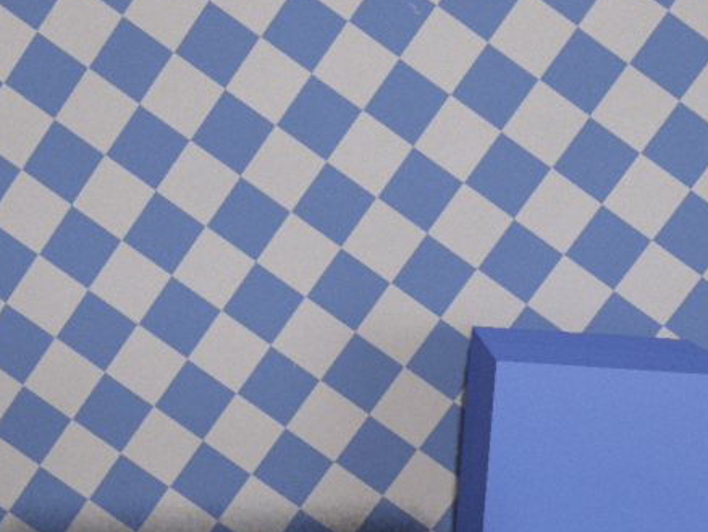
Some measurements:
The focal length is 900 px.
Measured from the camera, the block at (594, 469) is 17 cm away.
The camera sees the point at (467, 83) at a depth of 20 cm.
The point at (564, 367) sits 17 cm from the camera.
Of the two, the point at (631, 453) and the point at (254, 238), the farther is the point at (254, 238).
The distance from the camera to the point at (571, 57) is 20 cm.
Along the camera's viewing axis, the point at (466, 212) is 20 cm out.
